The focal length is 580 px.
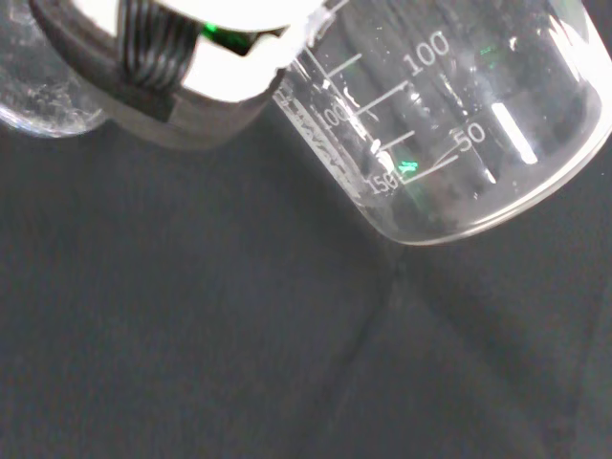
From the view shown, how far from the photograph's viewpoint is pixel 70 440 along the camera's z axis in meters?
0.222

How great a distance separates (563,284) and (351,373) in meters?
0.222

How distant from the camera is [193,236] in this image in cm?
26.3

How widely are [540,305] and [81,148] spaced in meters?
0.334

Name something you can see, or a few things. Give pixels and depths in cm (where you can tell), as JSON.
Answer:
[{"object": "dark cloth", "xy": [191, 363], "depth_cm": 25.6}, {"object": "held beaker", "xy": [448, 124]}]

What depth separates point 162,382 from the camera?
24.7cm

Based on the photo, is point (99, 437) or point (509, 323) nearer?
point (99, 437)

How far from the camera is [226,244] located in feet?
0.897

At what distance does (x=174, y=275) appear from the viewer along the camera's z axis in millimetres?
256

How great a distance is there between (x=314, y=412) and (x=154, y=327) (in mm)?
96

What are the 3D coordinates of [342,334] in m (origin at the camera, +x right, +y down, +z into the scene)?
(0.018, 0.055, 0.311)

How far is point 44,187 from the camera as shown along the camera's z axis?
0.744 ft

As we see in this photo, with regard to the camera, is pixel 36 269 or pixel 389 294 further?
pixel 389 294

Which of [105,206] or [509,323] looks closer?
[105,206]

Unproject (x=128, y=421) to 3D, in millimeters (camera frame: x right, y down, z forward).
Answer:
(-72, 77, 237)

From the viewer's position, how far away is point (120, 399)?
23.6 cm

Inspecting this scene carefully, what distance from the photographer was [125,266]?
0.797 feet

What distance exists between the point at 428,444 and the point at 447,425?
0.019 m
